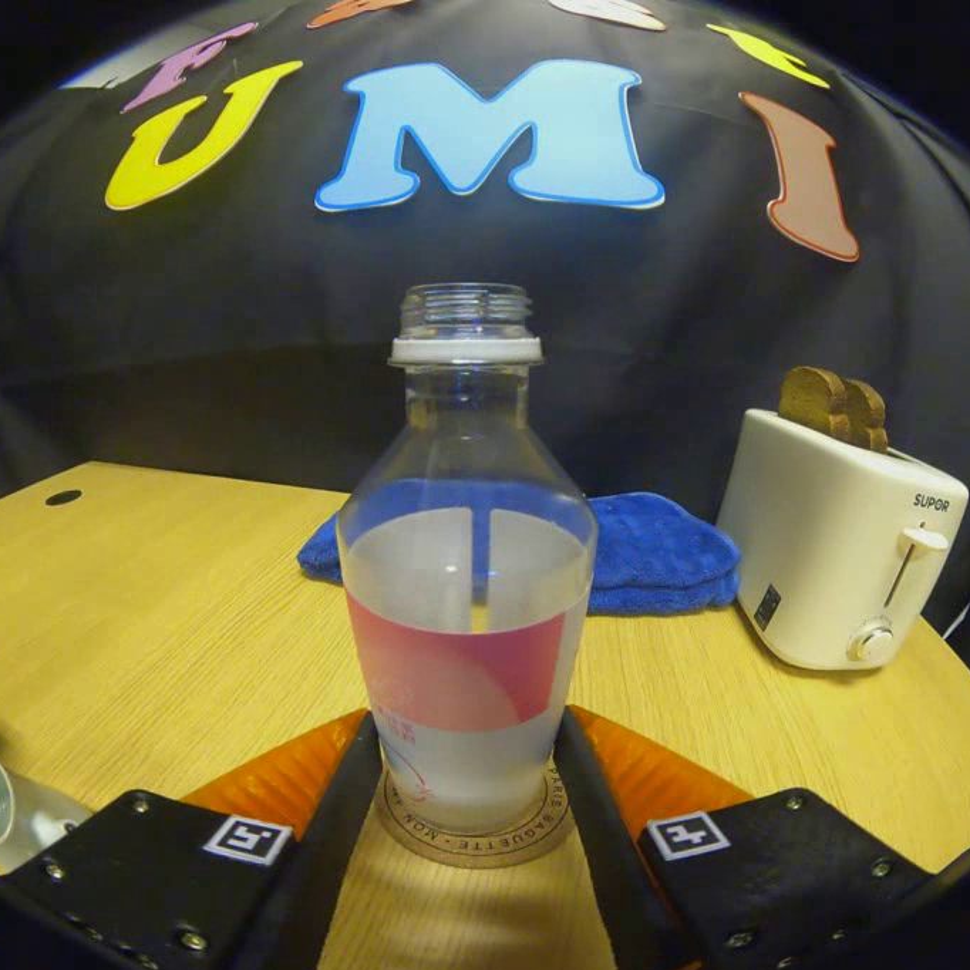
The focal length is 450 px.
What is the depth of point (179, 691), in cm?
19.9
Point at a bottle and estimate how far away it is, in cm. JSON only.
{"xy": [464, 524], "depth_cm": 8.5}
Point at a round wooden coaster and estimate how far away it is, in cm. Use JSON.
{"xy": [521, 841], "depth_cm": 13.0}
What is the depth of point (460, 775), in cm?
10.7
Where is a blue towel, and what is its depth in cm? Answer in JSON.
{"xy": [666, 559], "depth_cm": 30.6}
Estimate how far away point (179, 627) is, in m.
0.254
